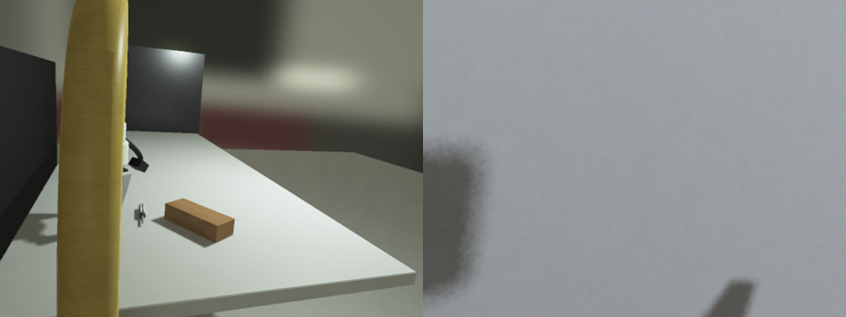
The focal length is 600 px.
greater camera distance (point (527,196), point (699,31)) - point (527,196)
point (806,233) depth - 156 mm
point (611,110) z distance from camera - 130 mm
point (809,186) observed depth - 146 mm
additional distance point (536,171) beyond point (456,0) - 27 mm
